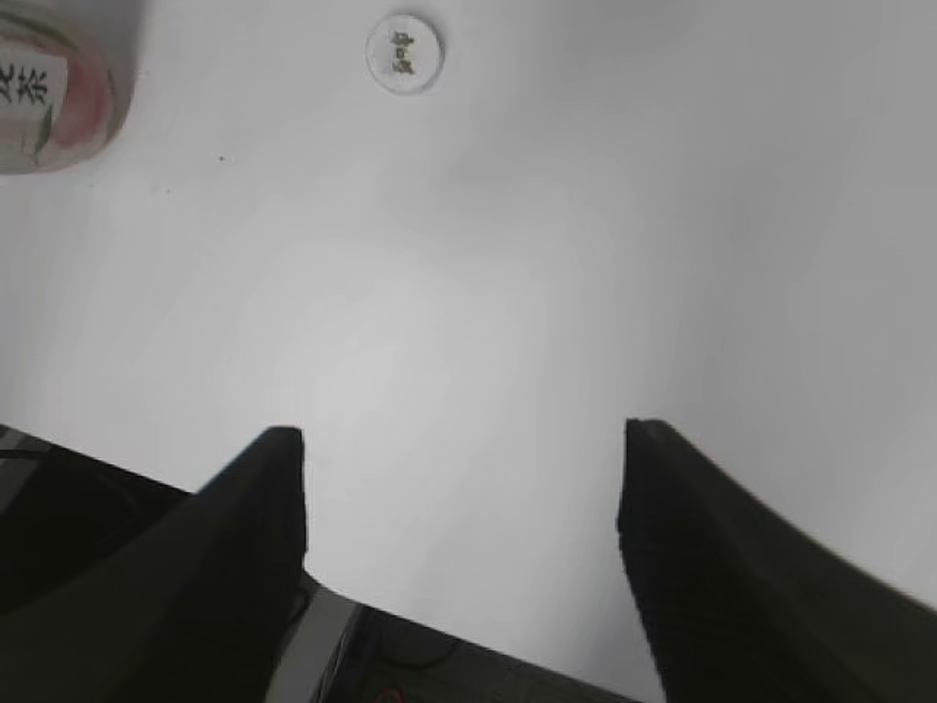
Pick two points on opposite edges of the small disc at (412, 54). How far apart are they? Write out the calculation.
True span ≈ 3.0 cm
Opposite edges: (366, 54), (442, 54)
Apparent span = 442 − 366 = 76 px
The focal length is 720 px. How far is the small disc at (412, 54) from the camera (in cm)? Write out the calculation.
Distance from the camera = focal length × true span / apparent span = 720 × 3.0 / 76 = 28.4 cm
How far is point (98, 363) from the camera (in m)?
0.325
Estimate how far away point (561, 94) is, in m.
0.282
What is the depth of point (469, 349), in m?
0.314
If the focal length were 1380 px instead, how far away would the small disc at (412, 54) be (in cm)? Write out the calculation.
Distance from the camera = focal length × true span / apparent span = 1380 × 3.0 / 76 = 54.5 cm
